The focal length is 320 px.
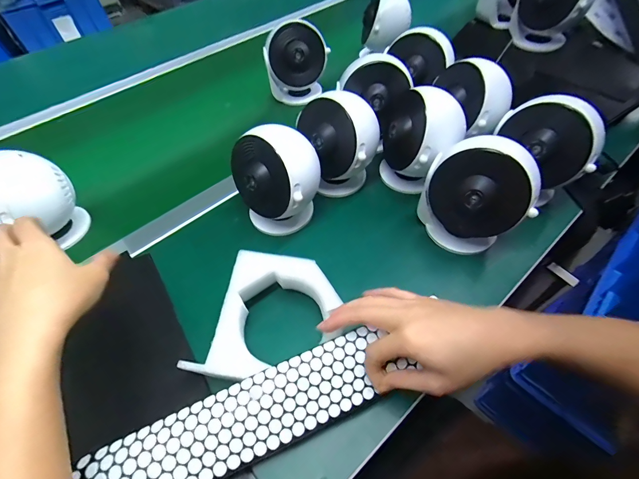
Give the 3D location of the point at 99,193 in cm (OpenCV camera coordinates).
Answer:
(-33.3, -7.0, 49.2)

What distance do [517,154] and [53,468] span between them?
0.45m

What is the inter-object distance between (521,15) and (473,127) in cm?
34.7

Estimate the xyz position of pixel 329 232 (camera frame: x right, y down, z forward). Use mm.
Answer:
(14, -10, 461)

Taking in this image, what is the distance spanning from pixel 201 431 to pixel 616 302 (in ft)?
2.14

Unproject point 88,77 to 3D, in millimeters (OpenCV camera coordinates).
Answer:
(-678, -476, 953)

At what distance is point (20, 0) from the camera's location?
1401 millimetres

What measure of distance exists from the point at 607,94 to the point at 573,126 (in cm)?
26.6

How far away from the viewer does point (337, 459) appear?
0.28 meters

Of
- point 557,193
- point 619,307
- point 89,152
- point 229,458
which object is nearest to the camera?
point 229,458

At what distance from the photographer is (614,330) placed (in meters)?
0.28

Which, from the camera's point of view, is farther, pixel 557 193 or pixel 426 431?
pixel 557 193

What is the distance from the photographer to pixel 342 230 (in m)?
0.46

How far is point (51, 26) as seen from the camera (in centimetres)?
150.7

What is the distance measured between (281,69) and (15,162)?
0.39 meters

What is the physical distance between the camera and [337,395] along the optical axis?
272 mm

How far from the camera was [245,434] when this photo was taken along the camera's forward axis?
254 millimetres

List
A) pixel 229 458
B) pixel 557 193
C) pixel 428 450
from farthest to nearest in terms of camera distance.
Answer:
pixel 557 193 > pixel 428 450 > pixel 229 458

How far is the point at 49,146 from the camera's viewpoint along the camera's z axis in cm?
45.9

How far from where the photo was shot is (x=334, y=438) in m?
0.29

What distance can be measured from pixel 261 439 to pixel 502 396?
0.769 feet

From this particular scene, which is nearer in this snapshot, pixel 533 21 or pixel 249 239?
pixel 249 239

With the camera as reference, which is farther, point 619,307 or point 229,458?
point 619,307
